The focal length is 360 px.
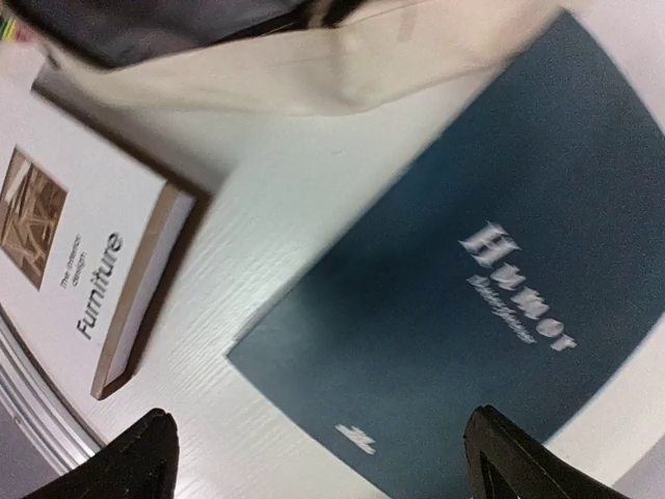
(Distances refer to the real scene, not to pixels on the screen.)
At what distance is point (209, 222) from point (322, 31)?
0.422 ft

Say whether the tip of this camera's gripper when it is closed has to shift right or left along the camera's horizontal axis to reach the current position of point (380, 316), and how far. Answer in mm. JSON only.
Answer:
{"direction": "right", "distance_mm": 24}

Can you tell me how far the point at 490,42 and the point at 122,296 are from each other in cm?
25.0

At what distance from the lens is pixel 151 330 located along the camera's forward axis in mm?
225

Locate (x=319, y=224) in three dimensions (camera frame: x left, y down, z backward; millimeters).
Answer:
(3, -15, -202)

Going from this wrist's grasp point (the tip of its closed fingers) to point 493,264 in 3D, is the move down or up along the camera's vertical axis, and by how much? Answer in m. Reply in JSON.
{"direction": "up", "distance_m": 0.045}

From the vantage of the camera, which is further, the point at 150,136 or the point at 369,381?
the point at 150,136

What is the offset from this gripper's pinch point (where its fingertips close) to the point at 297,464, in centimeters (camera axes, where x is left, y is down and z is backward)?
(2.2, 10.1, -13.1)

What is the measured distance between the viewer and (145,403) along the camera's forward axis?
0.769 feet

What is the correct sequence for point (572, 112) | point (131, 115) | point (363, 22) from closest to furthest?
point (572, 112) → point (363, 22) → point (131, 115)

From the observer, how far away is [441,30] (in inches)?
6.45

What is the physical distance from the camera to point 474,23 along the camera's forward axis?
15.7cm

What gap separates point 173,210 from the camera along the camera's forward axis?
174 millimetres

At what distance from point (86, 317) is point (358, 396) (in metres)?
0.167

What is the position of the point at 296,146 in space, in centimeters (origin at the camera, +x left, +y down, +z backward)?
(1.6, -6.0, -19.9)

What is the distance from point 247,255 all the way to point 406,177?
0.104 metres

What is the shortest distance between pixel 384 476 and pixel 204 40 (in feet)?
0.913

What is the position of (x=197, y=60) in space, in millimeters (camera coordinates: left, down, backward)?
(62, -92, -150)

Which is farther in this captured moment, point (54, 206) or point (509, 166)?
point (54, 206)

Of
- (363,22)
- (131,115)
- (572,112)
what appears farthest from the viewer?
(131,115)

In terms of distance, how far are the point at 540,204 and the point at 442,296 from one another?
6.6 centimetres

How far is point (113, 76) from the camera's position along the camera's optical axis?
0.152m

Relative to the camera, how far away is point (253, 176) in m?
0.204

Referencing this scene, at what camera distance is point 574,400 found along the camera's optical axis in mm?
156

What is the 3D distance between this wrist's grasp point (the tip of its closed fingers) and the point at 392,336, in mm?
80

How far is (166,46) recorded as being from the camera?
16.0 centimetres
